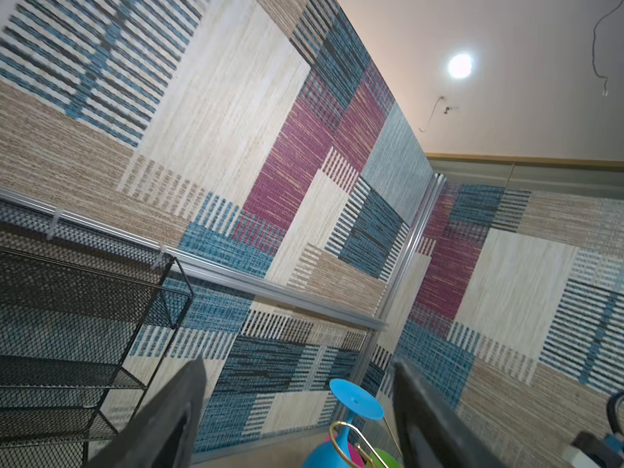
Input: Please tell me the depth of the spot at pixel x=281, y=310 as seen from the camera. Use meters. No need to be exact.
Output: It's 0.68 meters away.
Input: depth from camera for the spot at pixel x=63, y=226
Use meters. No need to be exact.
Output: That's 0.32 meters.
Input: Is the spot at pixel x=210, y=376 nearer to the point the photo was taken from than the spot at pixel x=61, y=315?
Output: nope
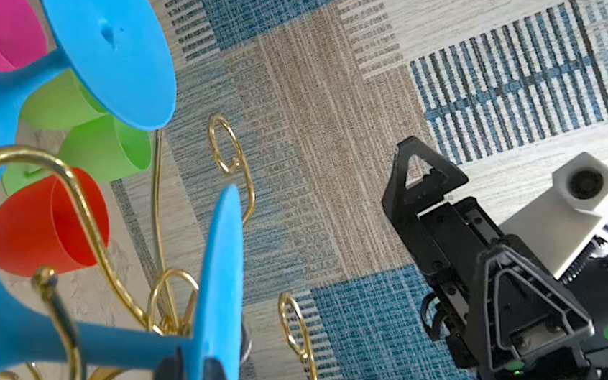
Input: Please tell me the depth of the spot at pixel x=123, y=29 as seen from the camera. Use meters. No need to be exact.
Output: It's 0.17 meters away.
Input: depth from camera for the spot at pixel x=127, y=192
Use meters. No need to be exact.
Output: That's 0.83 meters.
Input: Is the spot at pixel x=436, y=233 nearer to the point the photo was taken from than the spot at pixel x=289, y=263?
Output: yep
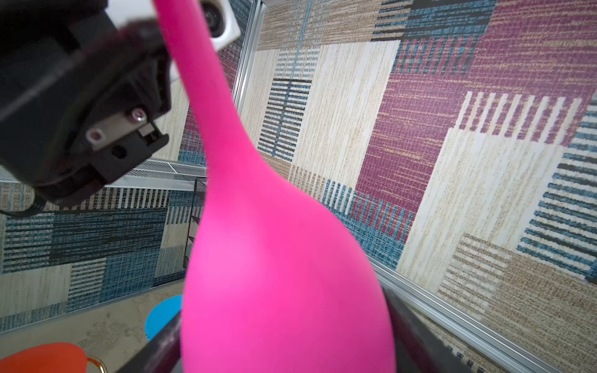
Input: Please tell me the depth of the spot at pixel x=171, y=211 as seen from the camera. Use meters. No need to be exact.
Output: It's 0.72 meters away.
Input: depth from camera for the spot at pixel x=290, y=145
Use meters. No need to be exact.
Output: That's 0.61 meters.
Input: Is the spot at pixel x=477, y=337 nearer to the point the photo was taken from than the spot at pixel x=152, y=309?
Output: yep
